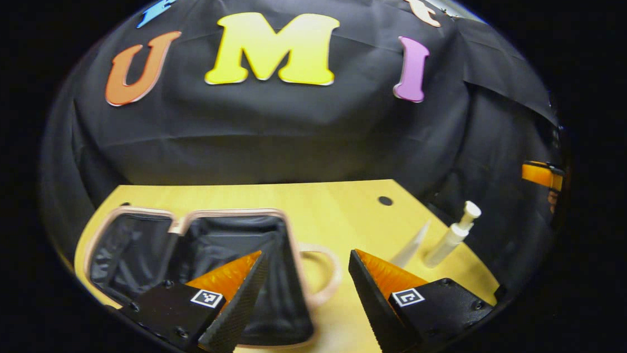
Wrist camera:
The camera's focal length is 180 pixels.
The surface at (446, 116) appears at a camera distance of 55.0 centimeters.
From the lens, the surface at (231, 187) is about 49.2 centimeters away.
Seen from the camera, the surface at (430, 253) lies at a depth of 28.4 centimeters.
